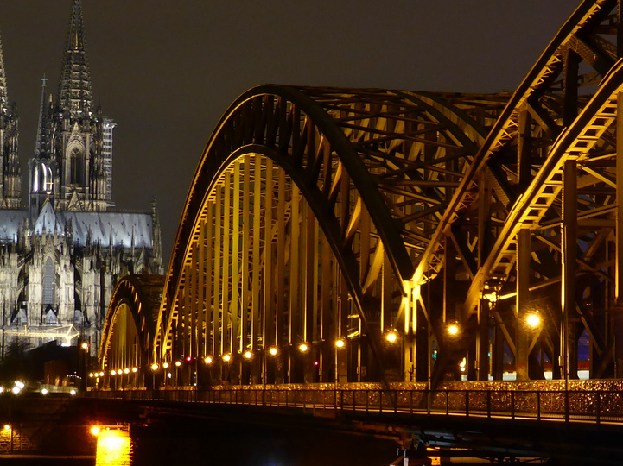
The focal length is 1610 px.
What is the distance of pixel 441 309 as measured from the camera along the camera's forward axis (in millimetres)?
48568

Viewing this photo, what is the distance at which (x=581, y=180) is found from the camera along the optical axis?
148 ft

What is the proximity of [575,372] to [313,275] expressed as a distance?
88.7 ft

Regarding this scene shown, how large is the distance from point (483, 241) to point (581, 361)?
128ft

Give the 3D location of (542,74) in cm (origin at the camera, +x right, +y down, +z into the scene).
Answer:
(567, -391, 4015)

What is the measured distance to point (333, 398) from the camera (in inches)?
1856

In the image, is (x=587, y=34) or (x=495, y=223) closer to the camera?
(x=587, y=34)

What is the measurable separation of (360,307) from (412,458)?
15.7 m

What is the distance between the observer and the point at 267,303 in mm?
71149

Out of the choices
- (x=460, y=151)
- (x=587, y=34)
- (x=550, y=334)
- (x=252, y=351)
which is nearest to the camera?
(x=587, y=34)

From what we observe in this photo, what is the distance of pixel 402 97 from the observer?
202ft

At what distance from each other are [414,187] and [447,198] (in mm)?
2046

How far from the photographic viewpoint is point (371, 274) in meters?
54.6

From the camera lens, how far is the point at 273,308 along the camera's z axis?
238 feet

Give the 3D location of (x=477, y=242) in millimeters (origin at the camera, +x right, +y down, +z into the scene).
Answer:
(4682, 245, 46326)

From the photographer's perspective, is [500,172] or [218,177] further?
[218,177]

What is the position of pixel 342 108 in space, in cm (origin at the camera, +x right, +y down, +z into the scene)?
(118, -474, 6138)

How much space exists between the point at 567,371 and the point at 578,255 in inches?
167

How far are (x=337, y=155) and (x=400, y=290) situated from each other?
7079 mm

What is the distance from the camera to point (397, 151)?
238 ft

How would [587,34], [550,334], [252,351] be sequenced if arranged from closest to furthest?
[587,34]
[550,334]
[252,351]

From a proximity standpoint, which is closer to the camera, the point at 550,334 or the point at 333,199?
the point at 550,334

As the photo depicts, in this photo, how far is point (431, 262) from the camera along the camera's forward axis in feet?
157
